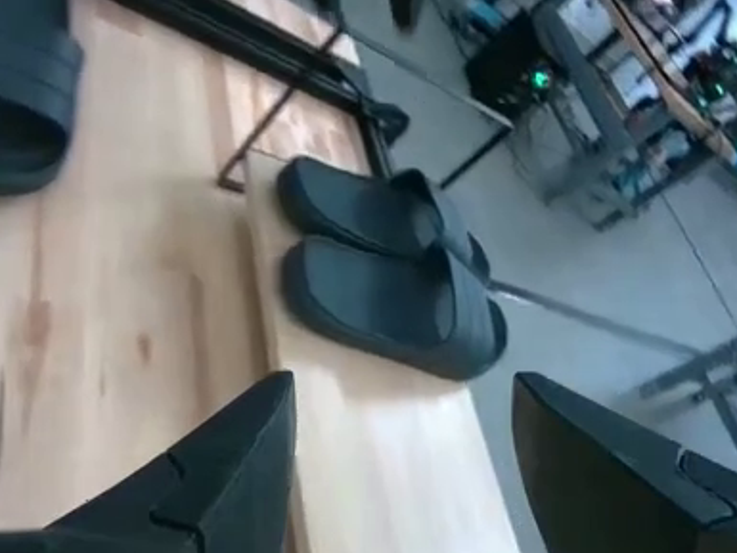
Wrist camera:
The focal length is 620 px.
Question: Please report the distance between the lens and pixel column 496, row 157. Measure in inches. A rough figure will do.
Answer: 135 in, roughly.

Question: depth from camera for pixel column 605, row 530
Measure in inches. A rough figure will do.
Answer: Around 3 in.

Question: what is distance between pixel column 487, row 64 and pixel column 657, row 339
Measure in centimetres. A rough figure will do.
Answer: That's roughly 184 cm.

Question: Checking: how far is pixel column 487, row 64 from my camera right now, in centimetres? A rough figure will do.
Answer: 366 cm from the camera.

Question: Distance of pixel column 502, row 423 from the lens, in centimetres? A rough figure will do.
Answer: Roughly 217 cm from the viewpoint.

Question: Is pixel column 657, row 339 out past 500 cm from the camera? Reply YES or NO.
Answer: NO.

